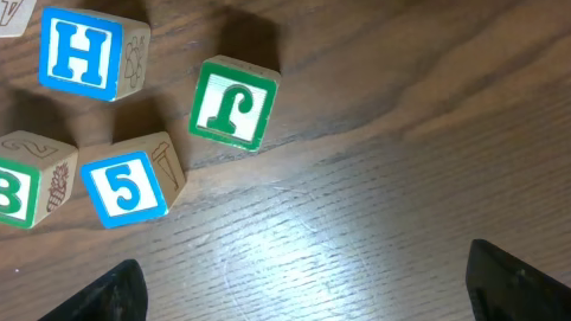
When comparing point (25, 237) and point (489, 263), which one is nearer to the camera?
point (489, 263)

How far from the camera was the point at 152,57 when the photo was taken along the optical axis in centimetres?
17.3

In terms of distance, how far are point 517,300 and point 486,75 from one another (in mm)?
128

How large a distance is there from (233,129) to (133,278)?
7.4 centimetres

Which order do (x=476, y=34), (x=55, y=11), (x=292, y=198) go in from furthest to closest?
(x=292, y=198) → (x=476, y=34) → (x=55, y=11)

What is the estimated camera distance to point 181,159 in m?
0.189

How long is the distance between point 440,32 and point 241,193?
0.121 metres

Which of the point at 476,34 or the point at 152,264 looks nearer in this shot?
the point at 476,34

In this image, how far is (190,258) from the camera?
208 millimetres

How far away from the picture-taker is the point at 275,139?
185 millimetres

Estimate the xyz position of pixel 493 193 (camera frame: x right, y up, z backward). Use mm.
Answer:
(106, -17, -193)

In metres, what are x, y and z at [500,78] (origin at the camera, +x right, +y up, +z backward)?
(0.100, 0.038, -0.173)

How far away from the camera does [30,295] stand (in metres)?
0.218

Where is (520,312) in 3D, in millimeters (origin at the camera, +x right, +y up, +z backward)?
(46, -29, -74)

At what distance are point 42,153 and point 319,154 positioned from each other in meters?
0.125

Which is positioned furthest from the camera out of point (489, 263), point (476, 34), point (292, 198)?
point (292, 198)

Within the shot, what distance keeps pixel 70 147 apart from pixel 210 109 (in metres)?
0.083

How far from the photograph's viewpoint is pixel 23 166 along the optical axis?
0.160 m

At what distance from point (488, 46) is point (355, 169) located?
8.3 cm

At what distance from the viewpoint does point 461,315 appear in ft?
0.717

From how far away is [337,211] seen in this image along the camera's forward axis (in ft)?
0.648

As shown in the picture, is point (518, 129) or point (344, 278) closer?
point (518, 129)

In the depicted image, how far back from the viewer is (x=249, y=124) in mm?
152
